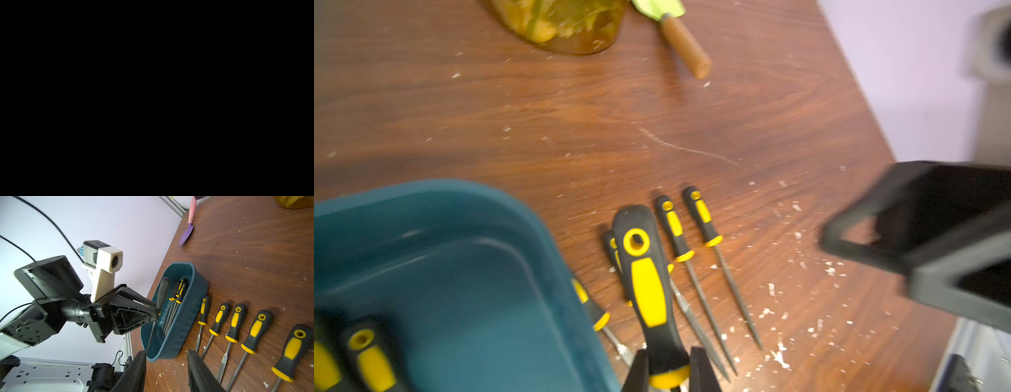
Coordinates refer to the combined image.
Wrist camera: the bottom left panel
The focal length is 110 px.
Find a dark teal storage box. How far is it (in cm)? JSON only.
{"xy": [186, 331], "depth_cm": 26.8}
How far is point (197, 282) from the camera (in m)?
0.244
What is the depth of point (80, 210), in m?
0.503
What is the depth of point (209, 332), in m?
0.230
